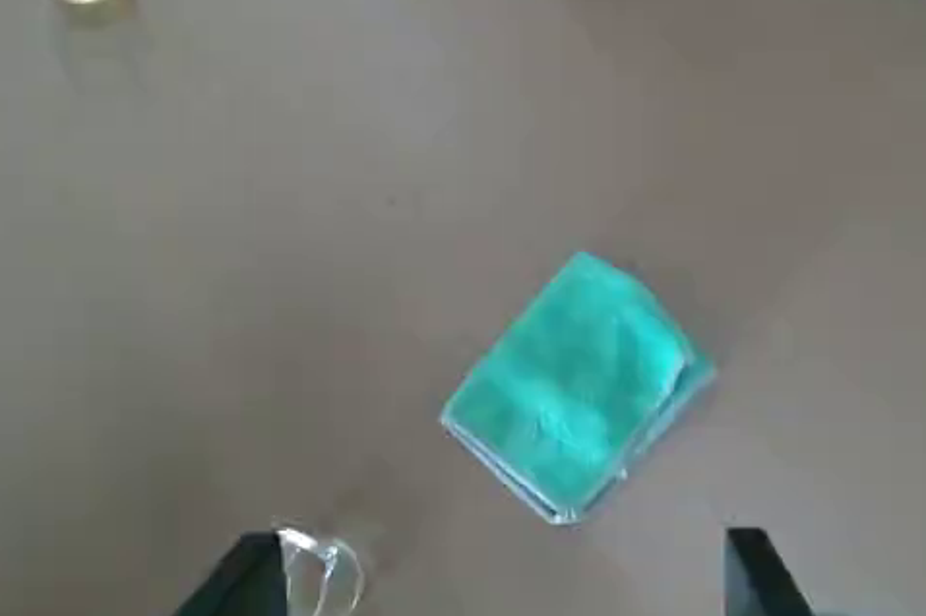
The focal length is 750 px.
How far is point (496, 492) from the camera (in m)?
0.469
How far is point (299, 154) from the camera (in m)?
0.565
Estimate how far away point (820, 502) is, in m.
0.449
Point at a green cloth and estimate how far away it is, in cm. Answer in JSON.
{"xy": [586, 378], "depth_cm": 47.2}
